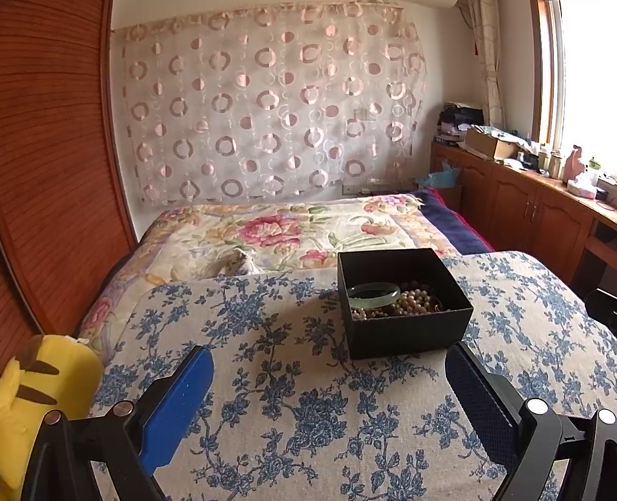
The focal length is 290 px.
Point 309,85 has a depth from the camera of 182 cm.
The blue-flowered cloth at 321,415 has a depth from the camera of 23 cm.
The black box at 403,302 has a depth from the camera of 32 cm.
Point 83,324 has a depth from the camera of 65 cm.
